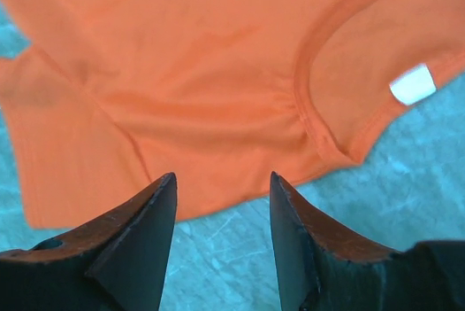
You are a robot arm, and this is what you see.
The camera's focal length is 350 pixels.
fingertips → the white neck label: 6 in.
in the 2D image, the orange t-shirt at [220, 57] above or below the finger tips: Above.
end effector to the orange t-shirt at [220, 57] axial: 5 in.
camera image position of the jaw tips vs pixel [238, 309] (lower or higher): Higher.
